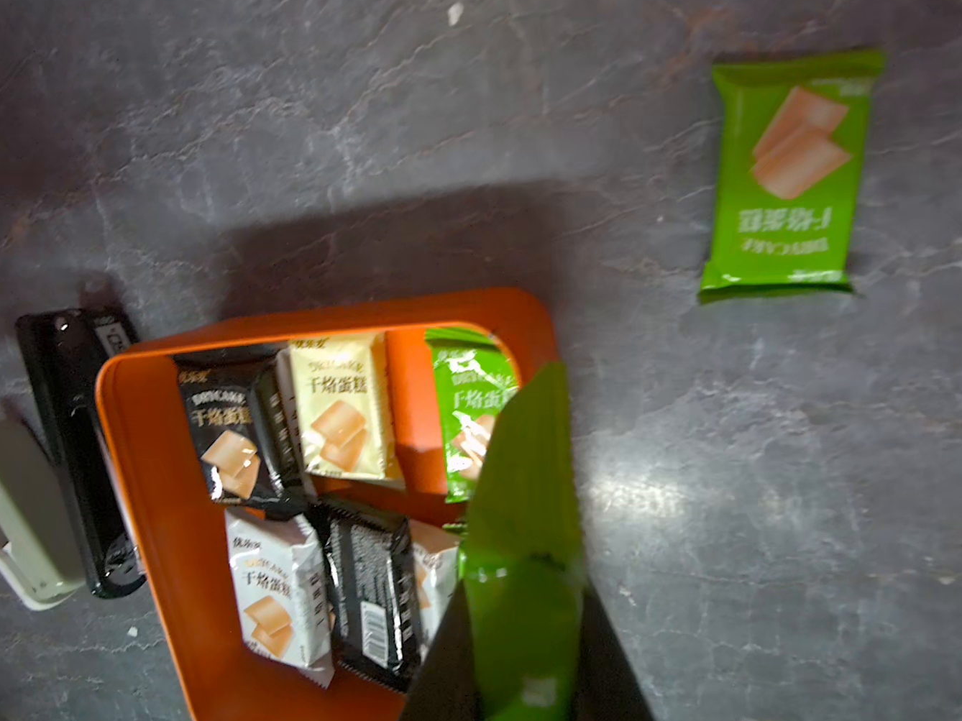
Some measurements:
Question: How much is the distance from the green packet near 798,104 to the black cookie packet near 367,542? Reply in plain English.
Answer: About 23.3 cm.

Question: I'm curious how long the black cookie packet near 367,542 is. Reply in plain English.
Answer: Roughly 7.9 cm at its longest.

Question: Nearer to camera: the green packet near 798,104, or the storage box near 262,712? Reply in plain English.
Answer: The green packet, I think.

